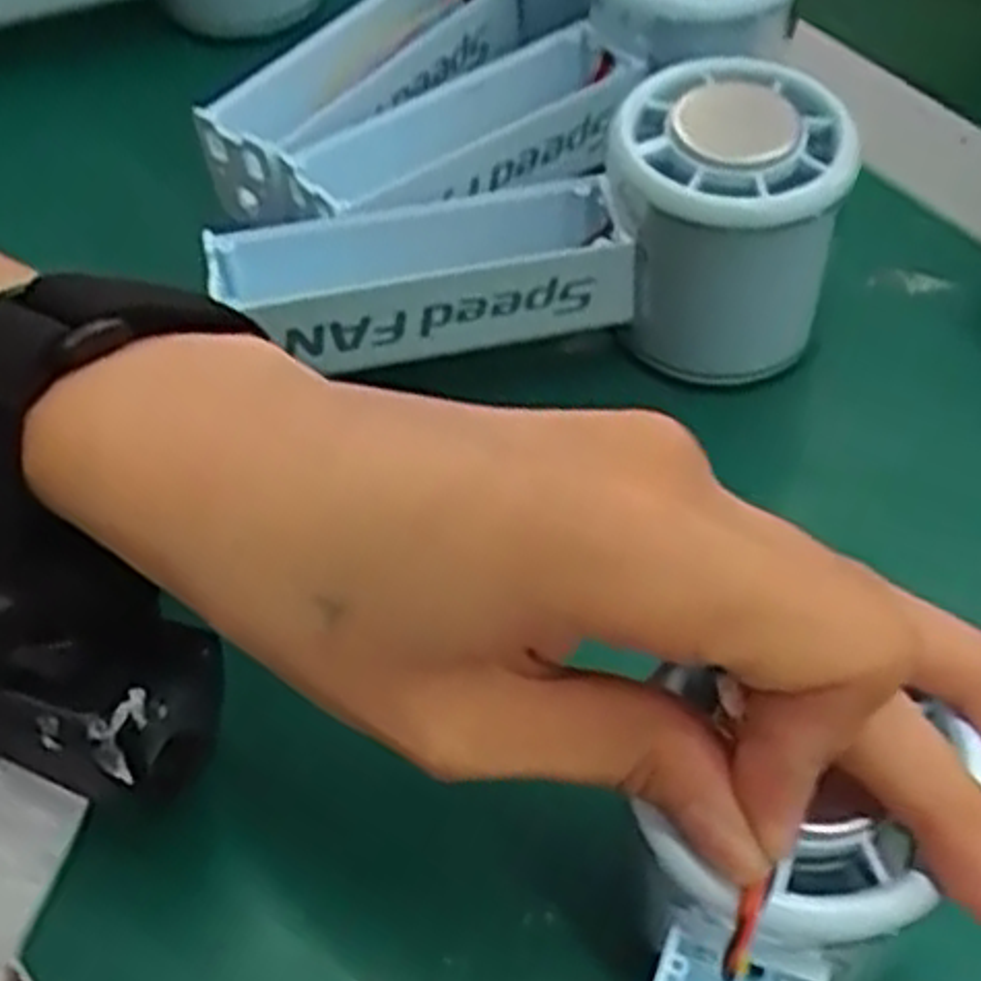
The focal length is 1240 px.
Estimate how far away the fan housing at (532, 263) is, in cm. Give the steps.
Endpoints: (205, 234), (835, 230)
Actual size ~ 15.1 cm
Size in the image = sqrt((835 - 205)**2 + (234 - 230)**2) = 630 px
Distance from the camera = focal length * actual size / size in the image = 1240 * 15.1 / 630 = 29.7 cm
